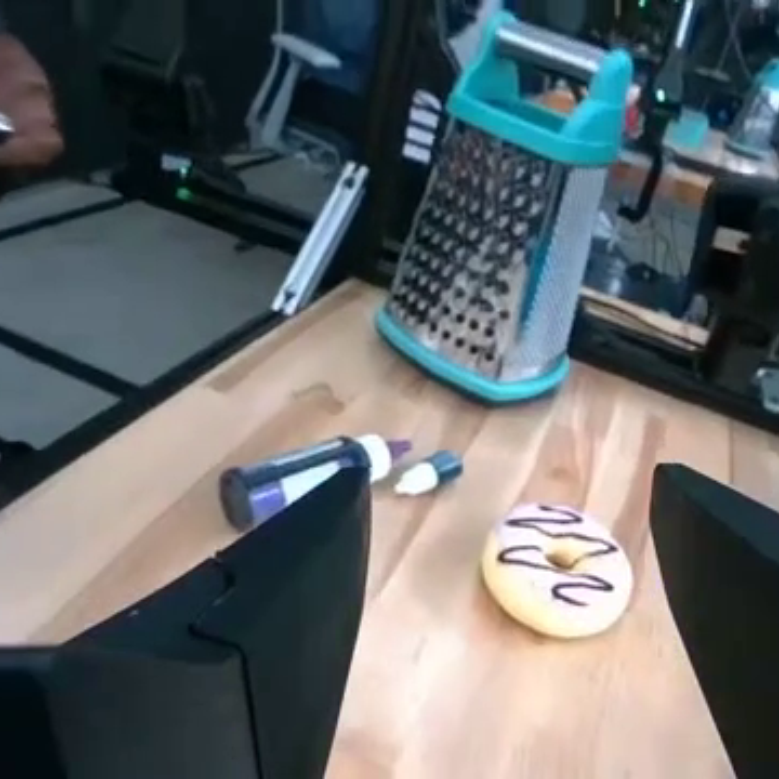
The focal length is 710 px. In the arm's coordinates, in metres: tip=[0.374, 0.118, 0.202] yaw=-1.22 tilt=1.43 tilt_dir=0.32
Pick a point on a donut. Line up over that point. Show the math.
Donut: pixel (555, 561)
Going straight down, the gripper lands: below the picture
Gap right in the picture ≈ 0.077 m
Gap up in the picture ≈ 0.203 m
Picture right, in the arm's axes = (cos(yaw), sin(yaw)) = (cos(-1.22), sin(-1.22)) = (0.344, -0.939)
Picture up, in the arm's axes = (-sin(yaw), cos(yaw)) = (0.939, 0.344)
Move = gap right · picture right + gap up · picture up = 0.077 · (0.344, -0.939) + 0.203 · (0.939, 0.344) = (0.217, -0.002) m
Goal = tip + move = (0.374, 0.118) + (0.217, -0.002) = (0.591, 0.116) m
Distance to move = √(0.217² + (-0.002)²) = 0.217 m
Lined up before moving (within 0.02 m)? 0.217 ≥ 0.02, so no
